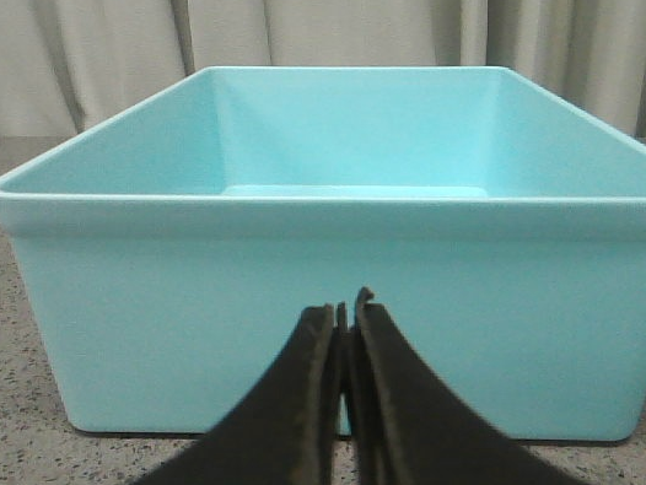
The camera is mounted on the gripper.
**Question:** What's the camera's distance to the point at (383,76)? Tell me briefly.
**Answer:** The distance between the lens and the point at (383,76) is 46.4 centimeters.

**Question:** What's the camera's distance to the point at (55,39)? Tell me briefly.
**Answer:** The distance between the lens and the point at (55,39) is 65.5 centimeters.

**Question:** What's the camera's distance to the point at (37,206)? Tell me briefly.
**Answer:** The distance between the lens and the point at (37,206) is 19.2 centimeters.

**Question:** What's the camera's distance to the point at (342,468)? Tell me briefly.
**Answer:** The distance between the lens and the point at (342,468) is 23.1 centimeters.

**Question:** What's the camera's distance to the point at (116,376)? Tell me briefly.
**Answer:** The distance between the lens and the point at (116,376) is 22.5 centimeters.

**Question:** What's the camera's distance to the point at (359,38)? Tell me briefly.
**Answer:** The distance between the lens and the point at (359,38) is 63.2 centimeters.

